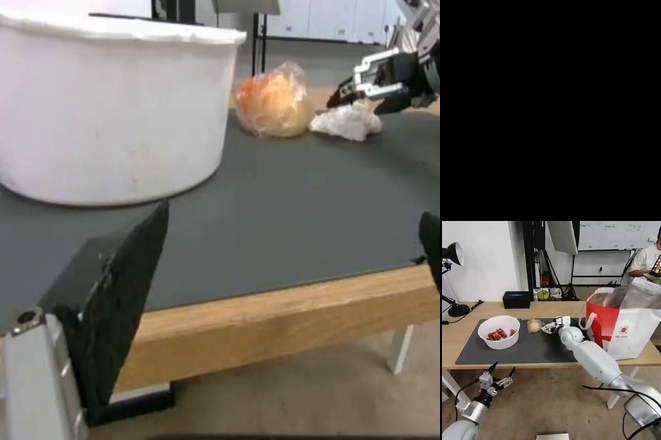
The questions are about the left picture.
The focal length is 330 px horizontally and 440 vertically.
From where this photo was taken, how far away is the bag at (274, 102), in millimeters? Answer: 392 mm.
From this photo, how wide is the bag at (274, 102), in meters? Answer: 0.093 m.
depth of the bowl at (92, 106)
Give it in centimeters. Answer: 19.3 cm.
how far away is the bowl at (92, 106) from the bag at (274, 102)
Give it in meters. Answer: 0.235 m.
